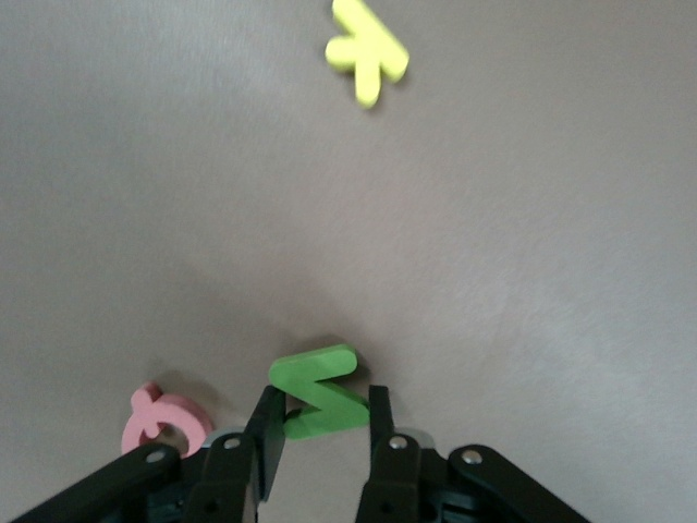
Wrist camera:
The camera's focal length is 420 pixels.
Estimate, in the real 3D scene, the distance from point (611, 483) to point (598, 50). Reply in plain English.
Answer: Estimated: 0.167 meters.
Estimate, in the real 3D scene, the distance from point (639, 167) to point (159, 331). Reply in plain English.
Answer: Estimated: 0.191 meters.
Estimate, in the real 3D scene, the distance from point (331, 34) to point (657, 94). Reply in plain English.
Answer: Estimated: 0.121 meters.
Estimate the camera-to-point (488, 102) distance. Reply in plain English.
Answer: I'd say 0.153 meters.
